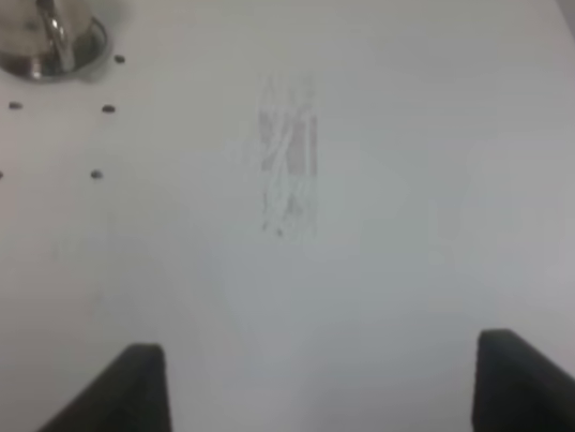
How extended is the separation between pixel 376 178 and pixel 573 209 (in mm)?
144

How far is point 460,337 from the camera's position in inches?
16.24

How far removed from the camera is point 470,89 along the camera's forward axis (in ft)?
1.81

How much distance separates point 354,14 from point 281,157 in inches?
7.62

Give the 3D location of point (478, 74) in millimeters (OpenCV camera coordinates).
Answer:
(165, -122, 563)

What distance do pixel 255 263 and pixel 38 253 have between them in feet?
0.47

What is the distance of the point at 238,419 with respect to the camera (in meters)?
0.37

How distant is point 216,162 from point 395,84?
0.17 metres

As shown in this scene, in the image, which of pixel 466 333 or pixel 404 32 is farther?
pixel 404 32

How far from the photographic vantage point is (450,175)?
0.49 metres

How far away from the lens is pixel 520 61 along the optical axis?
0.58 meters

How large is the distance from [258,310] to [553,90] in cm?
32.7

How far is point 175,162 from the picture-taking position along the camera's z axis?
48.4cm

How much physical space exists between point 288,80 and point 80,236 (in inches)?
8.49

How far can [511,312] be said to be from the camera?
1.394 feet

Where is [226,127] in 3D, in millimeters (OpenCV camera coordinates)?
(-48, -70, 510)

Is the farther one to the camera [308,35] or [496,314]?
[308,35]

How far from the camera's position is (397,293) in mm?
429

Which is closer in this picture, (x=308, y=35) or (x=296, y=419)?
(x=296, y=419)

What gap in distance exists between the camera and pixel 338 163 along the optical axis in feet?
1.62

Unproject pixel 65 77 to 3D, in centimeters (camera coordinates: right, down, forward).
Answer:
(-17.9, -11.2, 53.1)
